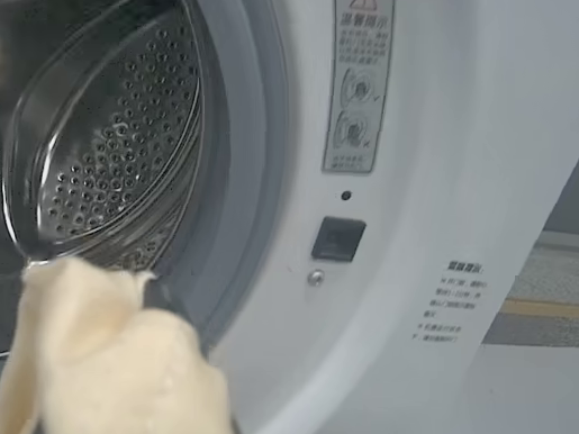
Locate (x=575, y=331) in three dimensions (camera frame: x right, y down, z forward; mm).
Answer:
(607, 251, 1364)

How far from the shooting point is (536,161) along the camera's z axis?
287mm

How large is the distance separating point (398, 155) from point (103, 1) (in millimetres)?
353

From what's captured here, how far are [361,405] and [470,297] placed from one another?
83 mm

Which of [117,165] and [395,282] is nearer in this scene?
[395,282]

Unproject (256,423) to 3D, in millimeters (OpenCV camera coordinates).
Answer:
(-19, 121, 326)

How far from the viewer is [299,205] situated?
0.270 m

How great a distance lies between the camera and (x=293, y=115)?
0.247m

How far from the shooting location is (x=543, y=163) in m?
0.290

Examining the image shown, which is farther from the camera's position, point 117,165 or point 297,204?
point 117,165

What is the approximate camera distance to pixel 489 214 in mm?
293

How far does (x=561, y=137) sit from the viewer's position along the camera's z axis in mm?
286

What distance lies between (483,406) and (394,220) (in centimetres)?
91.3

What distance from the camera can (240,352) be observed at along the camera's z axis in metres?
0.302

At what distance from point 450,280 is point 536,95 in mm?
95

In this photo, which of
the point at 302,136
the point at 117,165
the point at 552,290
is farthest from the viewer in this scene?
the point at 552,290

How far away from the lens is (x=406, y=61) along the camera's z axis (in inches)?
10.03

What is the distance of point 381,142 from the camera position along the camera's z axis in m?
0.270

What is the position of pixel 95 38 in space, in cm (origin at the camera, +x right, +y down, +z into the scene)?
(-18.1, -16.9, 50.2)

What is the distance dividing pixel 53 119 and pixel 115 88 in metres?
0.071

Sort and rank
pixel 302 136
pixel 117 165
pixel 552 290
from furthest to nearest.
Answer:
pixel 552 290
pixel 117 165
pixel 302 136

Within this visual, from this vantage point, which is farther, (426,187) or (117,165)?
(117,165)

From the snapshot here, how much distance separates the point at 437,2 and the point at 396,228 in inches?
4.15
